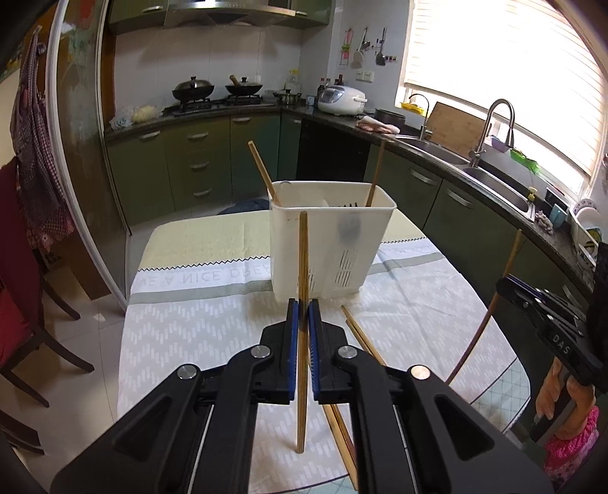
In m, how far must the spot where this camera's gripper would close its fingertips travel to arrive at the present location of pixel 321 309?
0.205

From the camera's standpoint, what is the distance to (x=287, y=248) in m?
0.259

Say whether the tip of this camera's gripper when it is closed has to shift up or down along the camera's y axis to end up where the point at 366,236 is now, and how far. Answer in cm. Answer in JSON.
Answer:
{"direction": "up", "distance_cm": 5.0}

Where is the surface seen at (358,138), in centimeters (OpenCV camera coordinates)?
(28.4, -55.8, 106.0)

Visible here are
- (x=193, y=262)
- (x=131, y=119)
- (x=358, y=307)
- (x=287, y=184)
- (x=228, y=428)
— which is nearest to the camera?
(x=228, y=428)

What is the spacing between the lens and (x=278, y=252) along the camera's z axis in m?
0.265

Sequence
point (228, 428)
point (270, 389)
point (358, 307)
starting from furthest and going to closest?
1. point (358, 307)
2. point (270, 389)
3. point (228, 428)

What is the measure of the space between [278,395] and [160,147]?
1.637 metres

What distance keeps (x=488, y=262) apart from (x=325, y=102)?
132.3 centimetres

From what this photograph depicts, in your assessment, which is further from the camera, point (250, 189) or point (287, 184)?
point (250, 189)

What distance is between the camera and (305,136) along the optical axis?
141.1 cm

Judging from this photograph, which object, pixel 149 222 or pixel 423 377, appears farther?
pixel 149 222

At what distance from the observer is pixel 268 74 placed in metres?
1.724

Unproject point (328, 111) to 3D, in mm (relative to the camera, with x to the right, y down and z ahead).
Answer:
(173, -905, 1344)

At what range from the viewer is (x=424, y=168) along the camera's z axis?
0.818 metres

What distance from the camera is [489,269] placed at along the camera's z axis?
2.210ft

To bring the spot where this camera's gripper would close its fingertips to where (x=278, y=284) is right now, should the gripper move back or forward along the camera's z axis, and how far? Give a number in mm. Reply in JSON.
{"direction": "forward", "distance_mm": 173}

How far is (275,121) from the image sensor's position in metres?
1.569

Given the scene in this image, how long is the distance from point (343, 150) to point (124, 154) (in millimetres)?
1371

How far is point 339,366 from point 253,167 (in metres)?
1.846

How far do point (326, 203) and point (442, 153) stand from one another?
44.86 inches

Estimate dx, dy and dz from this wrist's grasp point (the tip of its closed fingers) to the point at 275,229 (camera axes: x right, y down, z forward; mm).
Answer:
(-28, -56, 116)

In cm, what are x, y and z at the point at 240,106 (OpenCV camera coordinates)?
(-44.3, -103.3, 141.8)

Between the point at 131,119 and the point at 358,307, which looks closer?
the point at 358,307

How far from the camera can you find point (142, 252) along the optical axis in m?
1.334

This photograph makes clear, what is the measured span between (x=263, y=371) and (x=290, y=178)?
1.775 meters

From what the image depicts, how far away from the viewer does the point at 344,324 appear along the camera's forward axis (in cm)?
31.0
